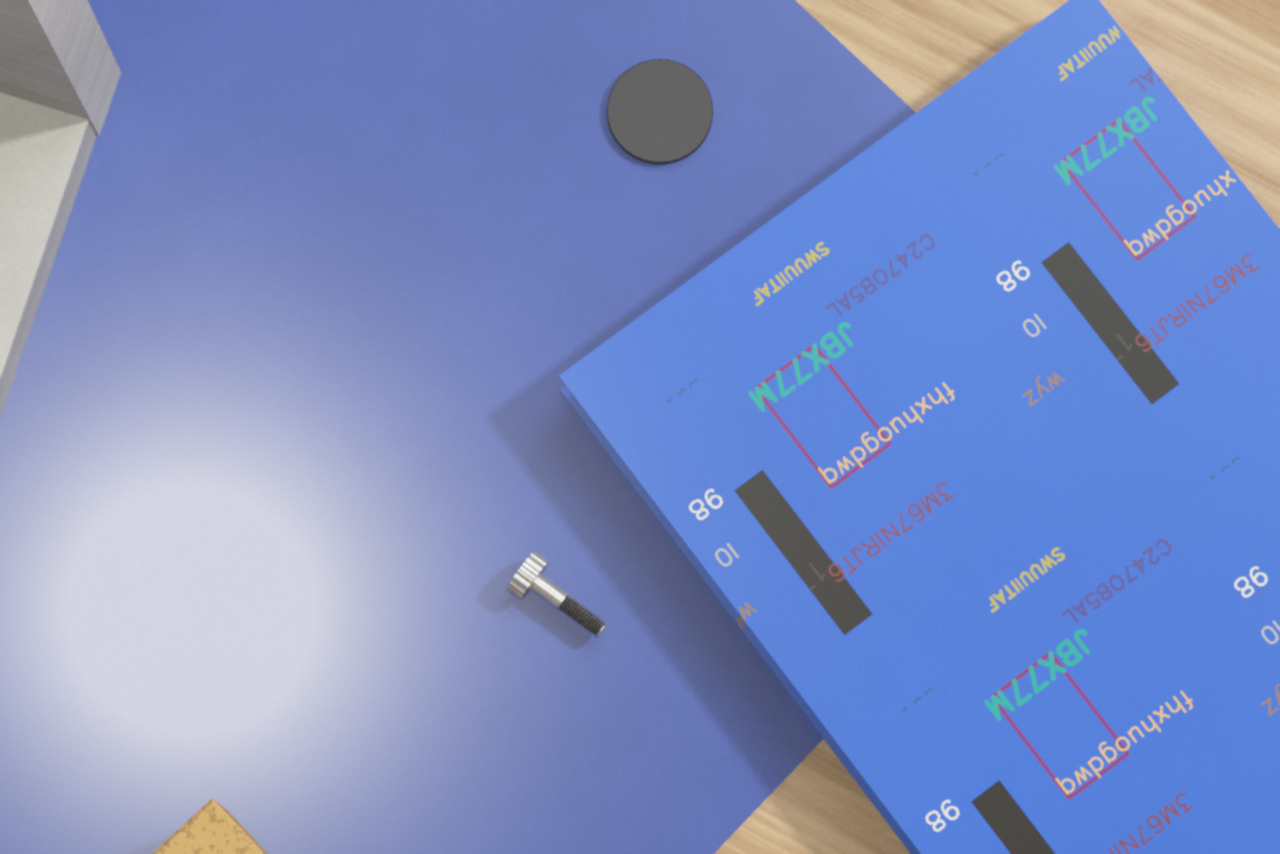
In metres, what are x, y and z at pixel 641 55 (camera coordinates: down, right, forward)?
(-0.074, 0.000, 0.857)

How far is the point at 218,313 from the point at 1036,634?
17.4 centimetres

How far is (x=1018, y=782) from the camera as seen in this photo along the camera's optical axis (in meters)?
0.82

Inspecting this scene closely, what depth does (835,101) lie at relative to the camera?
33.68 inches

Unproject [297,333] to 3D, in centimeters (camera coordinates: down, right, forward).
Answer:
(-1.9, -6.8, 84.7)

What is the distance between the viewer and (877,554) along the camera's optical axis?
32.40 inches

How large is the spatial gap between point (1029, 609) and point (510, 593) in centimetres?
10.1

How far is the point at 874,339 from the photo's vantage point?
32.66 inches

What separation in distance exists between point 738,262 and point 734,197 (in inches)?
0.96

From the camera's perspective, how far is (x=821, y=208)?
834 millimetres

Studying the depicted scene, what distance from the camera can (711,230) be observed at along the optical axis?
0.85 m

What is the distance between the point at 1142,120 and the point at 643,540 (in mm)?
128

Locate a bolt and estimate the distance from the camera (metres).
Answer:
(552,593), 0.832 metres

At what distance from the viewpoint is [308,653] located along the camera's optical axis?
83.7cm

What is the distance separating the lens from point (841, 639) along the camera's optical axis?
0.82 metres
